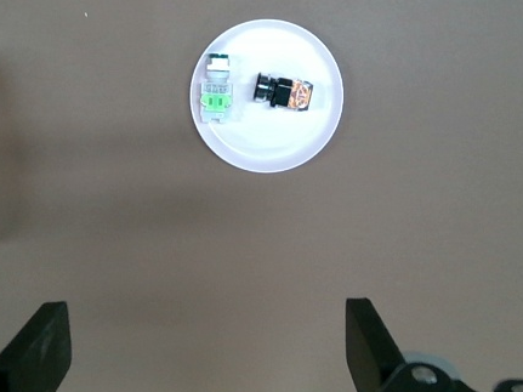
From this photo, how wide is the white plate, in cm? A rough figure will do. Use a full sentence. The physical width of the white plate comes out to 19cm.
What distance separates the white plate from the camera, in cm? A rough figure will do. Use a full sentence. The depth at the white plate is 59cm.
